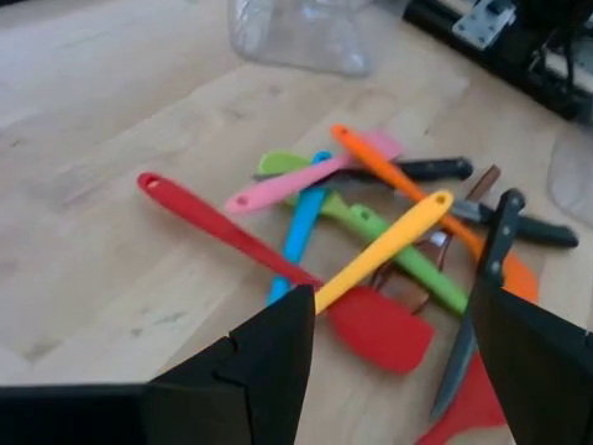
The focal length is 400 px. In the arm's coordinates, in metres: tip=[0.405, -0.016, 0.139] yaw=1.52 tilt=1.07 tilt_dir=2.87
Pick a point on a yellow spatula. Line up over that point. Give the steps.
Yellow spatula: pixel (421, 216)
Going straight down, the gripper lands at: (275, 419)
Offset right in the picture ≈ 0.067 m
Offset up in the picture ≈ 0.113 m
Picture right, in the arm's axes = (cos(yaw), sin(yaw)) = (cos(1.52), sin(1.52)) = (0.051, 0.999)
Picture up, in the arm's axes = (-sin(yaw), cos(yaw)) = (-0.999, 0.051)
Move = offset right × picture right + offset up × picture up = 0.067 × (0.051, 0.999) + 0.113 × (-0.999, 0.051) = (-0.109, 0.073) m
New position = tip + move = (0.405, -0.016) + (-0.109, 0.073) = (0.296, 0.057) m
Distance to move = √((-0.109)² + 0.073²) = 0.131 m
Lined up before the move (within 0.02 m)? 0.131 ≥ 0.02, so no
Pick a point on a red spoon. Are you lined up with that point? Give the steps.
Red spoon: pixel (387, 335)
Going straight down, the gripper lands at: (275, 419)
Offset right in the picture ≈ 0.057 m
Offset up in the picture ≈ 0.046 m
Picture right, in the arm's axes = (cos(yaw), sin(yaw)) = (cos(1.52), sin(1.52)) = (0.051, 0.999)
Picture up, in the arm's axes = (-sin(yaw), cos(yaw)) = (-0.999, 0.051)
Move = offset right × picture right + offset up × picture up = 0.057 × (0.051, 0.999) + 0.046 × (-0.999, 0.051) = (-0.043, 0.059) m
New position = tip + move = (0.405, -0.016) + (-0.043, 0.059) = (0.362, 0.043) m
Distance to move = √((-0.043)² + 0.059²) = 0.073 m
Lined up (within 0.02 m)? 0.073 ≥ 0.02, so no
